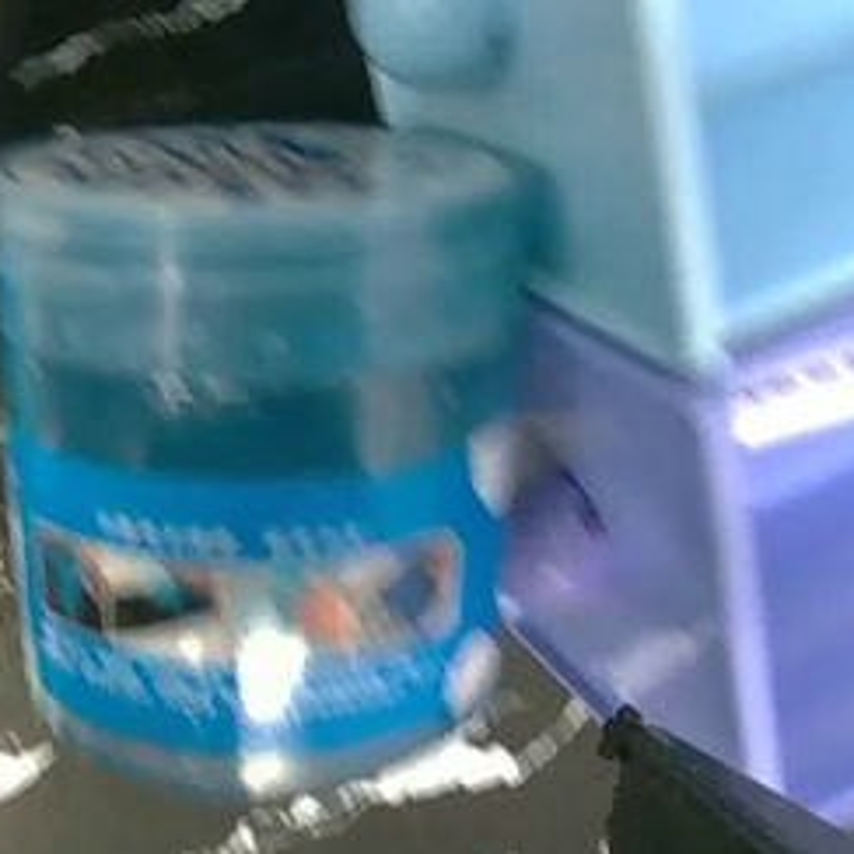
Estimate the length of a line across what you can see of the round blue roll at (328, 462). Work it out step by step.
Actual size ≈ 6.0 cm
Endpoints: (8, 462), (509, 462)
Size in the image = 509 - 8 = 501 px
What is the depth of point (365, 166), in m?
0.160
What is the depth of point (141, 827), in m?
0.240
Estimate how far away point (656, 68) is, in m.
0.127
